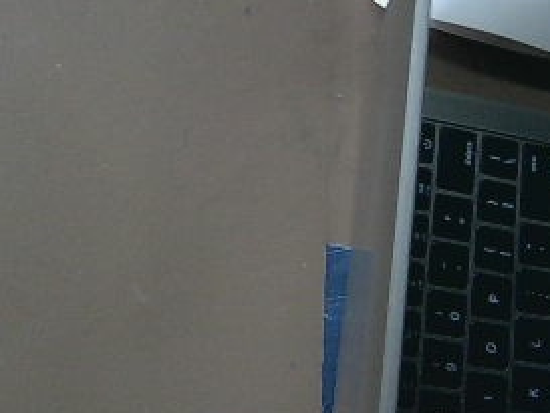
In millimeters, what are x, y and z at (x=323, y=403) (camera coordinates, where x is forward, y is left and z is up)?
(357, -18, -74)

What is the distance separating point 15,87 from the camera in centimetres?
34.7

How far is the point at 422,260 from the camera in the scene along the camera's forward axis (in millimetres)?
365

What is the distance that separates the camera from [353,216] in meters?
0.37

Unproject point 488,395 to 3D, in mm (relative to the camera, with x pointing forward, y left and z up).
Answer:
(361, -80, -71)

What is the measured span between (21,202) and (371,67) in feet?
0.50

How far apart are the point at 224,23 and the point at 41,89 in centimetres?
7.8

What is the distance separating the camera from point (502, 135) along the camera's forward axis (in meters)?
0.39

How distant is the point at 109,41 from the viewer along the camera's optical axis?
36.0cm

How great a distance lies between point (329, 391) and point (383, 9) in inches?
6.18

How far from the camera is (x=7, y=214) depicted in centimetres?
33.8

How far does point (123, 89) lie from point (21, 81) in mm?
39

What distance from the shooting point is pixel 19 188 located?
0.34 m

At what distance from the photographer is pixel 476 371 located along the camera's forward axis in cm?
36.2

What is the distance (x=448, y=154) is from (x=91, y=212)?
5.59 inches

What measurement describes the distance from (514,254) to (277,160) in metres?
0.10

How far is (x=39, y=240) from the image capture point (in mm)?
340

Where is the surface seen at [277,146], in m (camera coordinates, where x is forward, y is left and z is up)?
(0.370, -0.001, 0.024)
